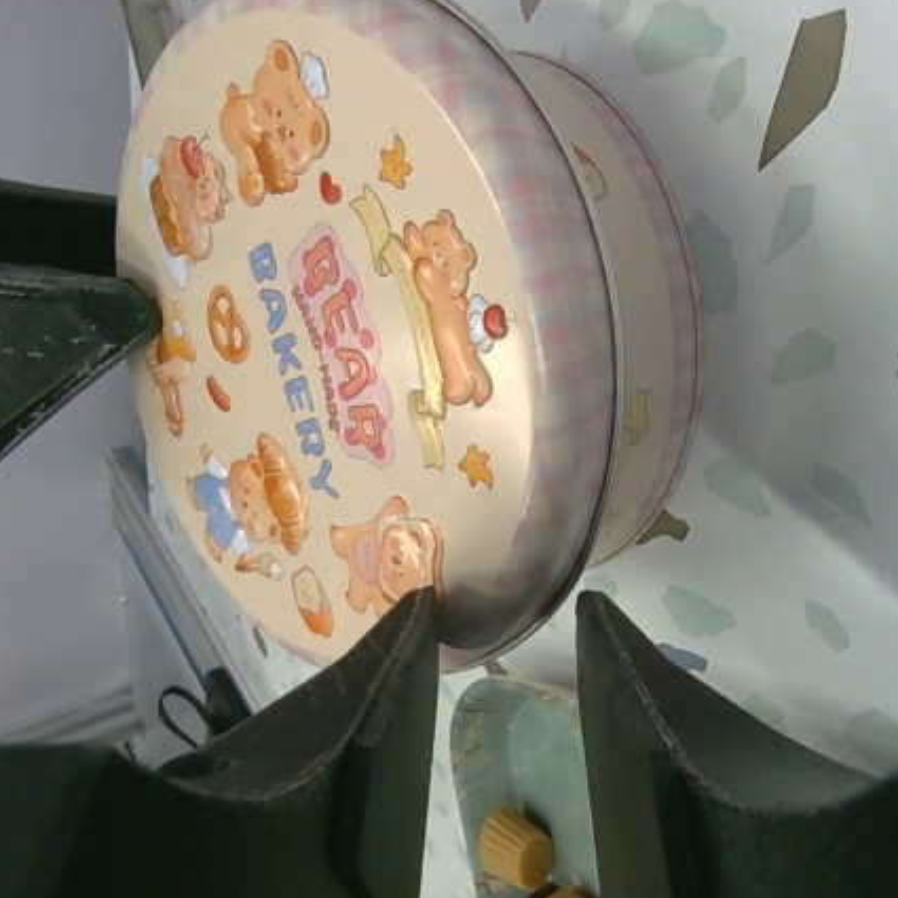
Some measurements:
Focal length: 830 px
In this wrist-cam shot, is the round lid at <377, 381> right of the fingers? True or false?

False.

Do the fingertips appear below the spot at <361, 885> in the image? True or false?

False.

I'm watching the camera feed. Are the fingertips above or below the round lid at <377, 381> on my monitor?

Below.

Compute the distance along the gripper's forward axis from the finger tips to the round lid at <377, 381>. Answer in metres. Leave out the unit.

0.027

